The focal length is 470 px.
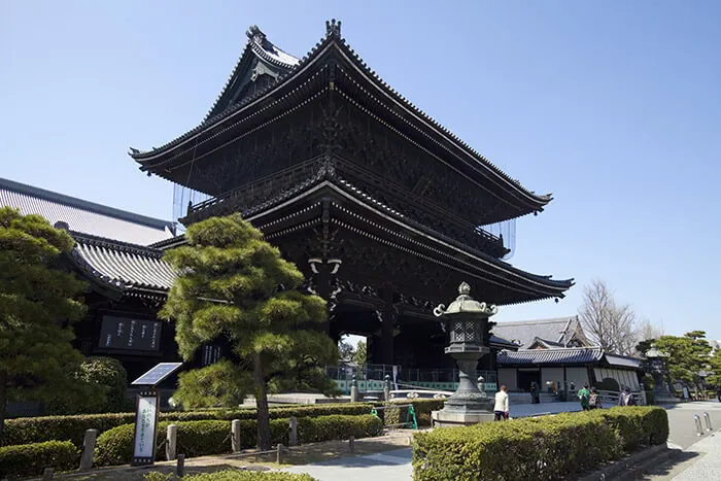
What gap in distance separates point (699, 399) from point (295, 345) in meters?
59.4

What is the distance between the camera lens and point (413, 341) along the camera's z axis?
29.7 m

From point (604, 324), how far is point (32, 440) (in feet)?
214

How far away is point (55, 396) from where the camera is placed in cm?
797

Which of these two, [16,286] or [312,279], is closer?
[16,286]

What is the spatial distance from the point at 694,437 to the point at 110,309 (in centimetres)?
2184

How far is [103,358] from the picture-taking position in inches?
501

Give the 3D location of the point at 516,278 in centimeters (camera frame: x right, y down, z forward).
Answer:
(833, 203, 2511)

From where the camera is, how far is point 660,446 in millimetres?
13422

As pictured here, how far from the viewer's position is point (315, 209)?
619 inches

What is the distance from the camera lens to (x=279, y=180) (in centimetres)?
2025

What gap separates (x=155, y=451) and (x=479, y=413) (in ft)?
24.1

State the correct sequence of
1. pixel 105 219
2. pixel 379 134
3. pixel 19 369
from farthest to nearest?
pixel 105 219
pixel 379 134
pixel 19 369

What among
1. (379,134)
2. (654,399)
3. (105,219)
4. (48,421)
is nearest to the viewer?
(48,421)

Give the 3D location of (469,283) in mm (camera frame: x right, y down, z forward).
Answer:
(5827, 2320, 25219)

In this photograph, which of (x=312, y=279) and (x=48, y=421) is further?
(x=312, y=279)

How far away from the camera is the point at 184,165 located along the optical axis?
2508 cm

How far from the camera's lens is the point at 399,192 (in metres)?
21.9

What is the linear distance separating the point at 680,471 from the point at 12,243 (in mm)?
15139

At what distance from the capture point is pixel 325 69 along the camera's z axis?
55.7ft

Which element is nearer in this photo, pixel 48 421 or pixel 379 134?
pixel 48 421

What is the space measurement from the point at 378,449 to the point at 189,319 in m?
5.72

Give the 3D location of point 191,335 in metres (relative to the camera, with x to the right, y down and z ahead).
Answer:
(-3.84, 2.15, 10.65)
